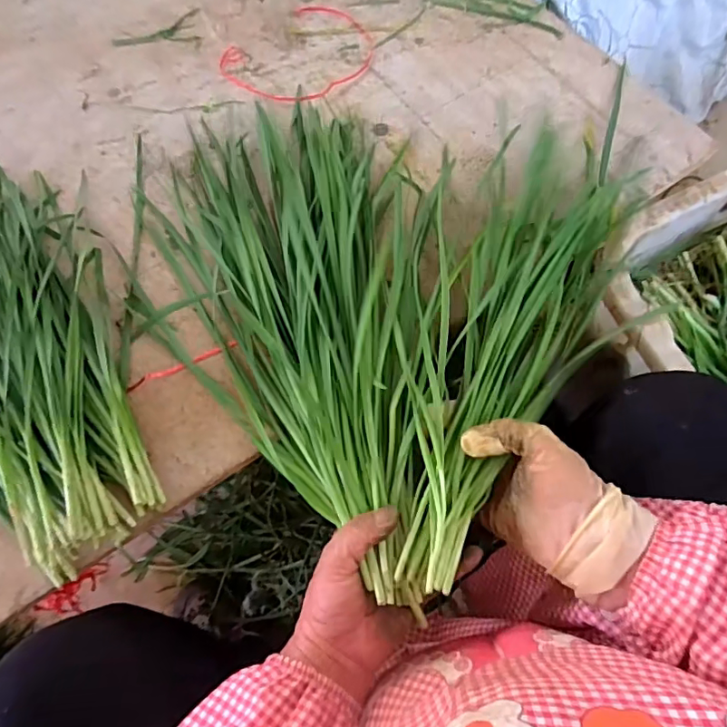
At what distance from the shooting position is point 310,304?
400mm

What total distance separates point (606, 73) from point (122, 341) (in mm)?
547

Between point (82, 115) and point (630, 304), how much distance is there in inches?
23.16

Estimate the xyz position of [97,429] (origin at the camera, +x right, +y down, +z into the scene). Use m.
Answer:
(-0.205, 0.050, 0.393)

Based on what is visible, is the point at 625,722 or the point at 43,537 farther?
the point at 43,537

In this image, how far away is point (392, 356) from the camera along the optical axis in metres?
0.380

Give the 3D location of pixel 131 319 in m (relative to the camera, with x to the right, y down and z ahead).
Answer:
(-0.206, -0.039, 0.451)

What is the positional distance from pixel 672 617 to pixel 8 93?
769 millimetres

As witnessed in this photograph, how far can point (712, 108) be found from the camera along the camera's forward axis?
95.9 centimetres

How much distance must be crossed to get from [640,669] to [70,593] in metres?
0.622

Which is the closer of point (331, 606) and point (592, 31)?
point (331, 606)

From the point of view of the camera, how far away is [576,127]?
49.9 centimetres

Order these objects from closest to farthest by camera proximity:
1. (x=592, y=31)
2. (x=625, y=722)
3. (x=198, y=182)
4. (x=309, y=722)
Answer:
1. (x=625, y=722)
2. (x=309, y=722)
3. (x=198, y=182)
4. (x=592, y=31)

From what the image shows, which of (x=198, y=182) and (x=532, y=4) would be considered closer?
(x=198, y=182)

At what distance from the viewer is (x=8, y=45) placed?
0.590 m

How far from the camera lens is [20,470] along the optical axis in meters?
0.362

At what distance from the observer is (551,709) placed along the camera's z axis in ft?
0.678

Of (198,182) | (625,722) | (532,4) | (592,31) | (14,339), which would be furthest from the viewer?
(592,31)

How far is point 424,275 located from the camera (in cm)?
45.2

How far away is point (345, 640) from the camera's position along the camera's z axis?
1.070 feet

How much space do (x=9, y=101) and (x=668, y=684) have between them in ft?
2.523

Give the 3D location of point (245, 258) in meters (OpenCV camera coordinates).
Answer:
(-0.103, -0.091, 0.440)

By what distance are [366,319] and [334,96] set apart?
294 mm
